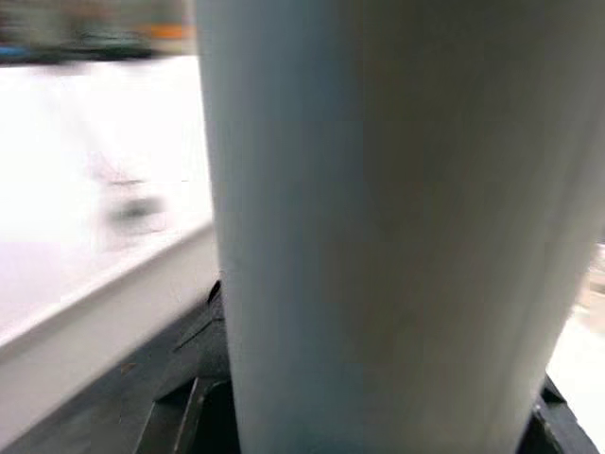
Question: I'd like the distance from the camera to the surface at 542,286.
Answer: 4.9 centimeters

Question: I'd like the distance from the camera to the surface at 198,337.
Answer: 7.0 centimeters

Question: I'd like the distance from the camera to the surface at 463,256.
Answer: 4.4 centimeters

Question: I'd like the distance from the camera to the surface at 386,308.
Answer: 4.6 centimeters

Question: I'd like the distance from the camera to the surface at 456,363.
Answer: 5.0 centimeters

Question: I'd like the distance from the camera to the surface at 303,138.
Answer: 4.0 centimeters

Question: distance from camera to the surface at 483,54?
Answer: 3.6 centimeters

